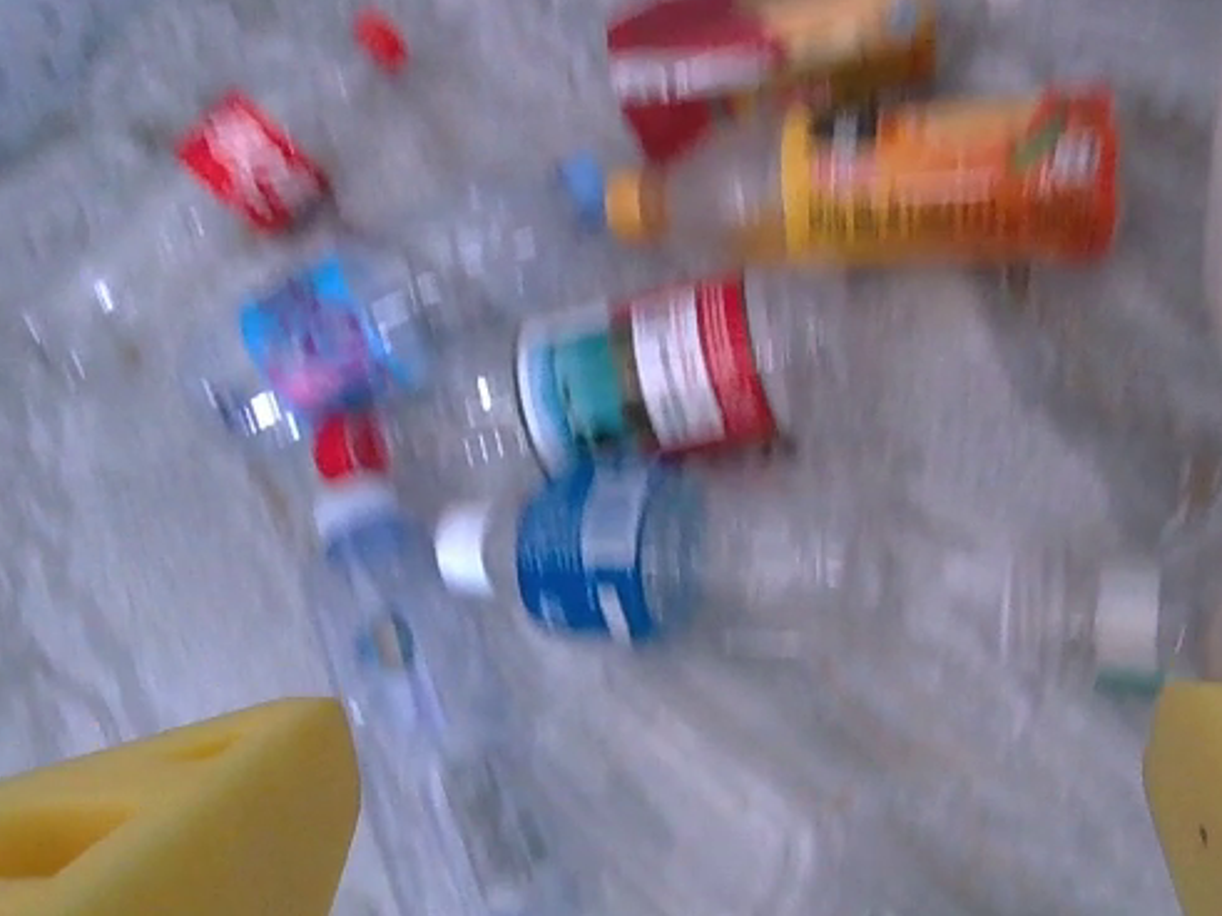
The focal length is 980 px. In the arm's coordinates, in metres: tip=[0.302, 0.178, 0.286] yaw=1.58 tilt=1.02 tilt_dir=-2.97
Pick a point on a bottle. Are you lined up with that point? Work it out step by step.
Bottle: at (976, 180)
Spot straight below the gripper: (968, 894)
Error right in the picture ≈ 0.040 m
Error up in the picture ≈ 0.224 m
Picture right, in the arm's axes = (cos(yaw), sin(yaw)) = (cos(1.58), sin(1.58)) = (-0.009, 1.000)
Picture up, in the arm's axes = (-sin(yaw), cos(yaw)) = (-1.000, -0.009)
Move = error right * picture right + error up * picture up = 0.040 * (-0.009, 1.000) + 0.224 * (-1.000, -0.009) = (-0.224, 0.038) m
Target = tip + move = (0.302, 0.178) + (-0.224, 0.038) = (0.078, 0.216) m
Distance to move = sqrt((-0.224)^2 + 0.038^2) = 0.227 m
Lined up (within 0.02 m)? 0.227 >= 0.02, so no
